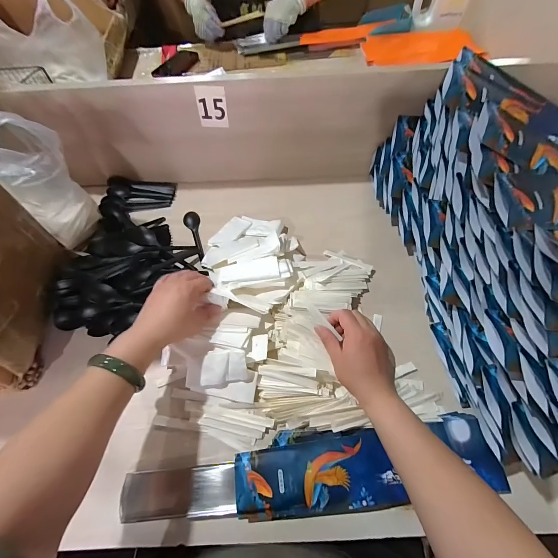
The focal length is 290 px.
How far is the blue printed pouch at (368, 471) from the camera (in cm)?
36.6
